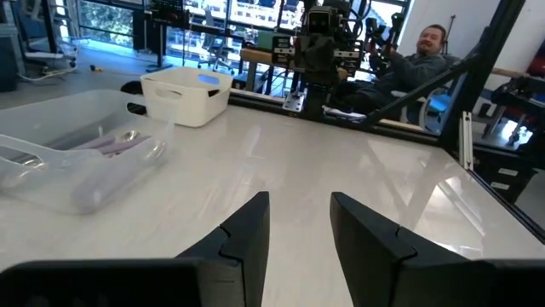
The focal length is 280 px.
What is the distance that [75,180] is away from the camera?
0.295 metres

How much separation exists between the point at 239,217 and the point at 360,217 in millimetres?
35

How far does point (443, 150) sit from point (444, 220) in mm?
355

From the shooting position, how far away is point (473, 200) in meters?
0.477

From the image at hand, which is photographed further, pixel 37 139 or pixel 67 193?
pixel 37 139

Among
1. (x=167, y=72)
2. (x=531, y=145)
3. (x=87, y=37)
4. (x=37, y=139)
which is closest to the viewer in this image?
(x=37, y=139)

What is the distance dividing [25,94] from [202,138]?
302.7cm

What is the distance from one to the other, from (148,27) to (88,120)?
3.617 metres

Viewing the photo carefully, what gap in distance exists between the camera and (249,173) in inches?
17.54

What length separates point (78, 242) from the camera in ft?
0.891

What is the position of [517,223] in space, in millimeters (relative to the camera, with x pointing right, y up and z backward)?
(383, -106, -431)

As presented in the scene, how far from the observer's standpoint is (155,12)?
3268mm

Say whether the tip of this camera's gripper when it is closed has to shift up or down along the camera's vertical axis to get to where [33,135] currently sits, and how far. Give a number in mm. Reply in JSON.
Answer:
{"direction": "up", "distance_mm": 47}

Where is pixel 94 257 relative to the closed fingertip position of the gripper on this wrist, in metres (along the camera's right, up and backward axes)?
(-0.182, -0.077, -0.150)

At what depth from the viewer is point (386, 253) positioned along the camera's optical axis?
0.064m

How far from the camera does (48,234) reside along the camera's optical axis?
0.275 metres

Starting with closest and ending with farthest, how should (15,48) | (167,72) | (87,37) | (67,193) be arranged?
(67,193), (167,72), (15,48), (87,37)

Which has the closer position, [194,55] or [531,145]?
[531,145]

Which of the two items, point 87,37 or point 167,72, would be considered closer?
point 167,72

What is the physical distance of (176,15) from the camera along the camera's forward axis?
3253mm

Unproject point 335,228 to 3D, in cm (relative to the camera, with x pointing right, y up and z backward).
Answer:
(2.2, -2.6, -9.9)

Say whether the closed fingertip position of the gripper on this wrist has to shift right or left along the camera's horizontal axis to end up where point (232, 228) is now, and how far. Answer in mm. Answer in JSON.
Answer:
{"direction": "left", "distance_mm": 21}

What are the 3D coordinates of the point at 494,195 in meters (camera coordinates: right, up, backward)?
(0.408, -0.074, -0.508)

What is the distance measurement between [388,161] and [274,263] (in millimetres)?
390

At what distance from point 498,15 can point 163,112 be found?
0.782 meters

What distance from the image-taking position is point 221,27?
128.18 inches

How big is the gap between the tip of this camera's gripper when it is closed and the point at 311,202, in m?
0.296
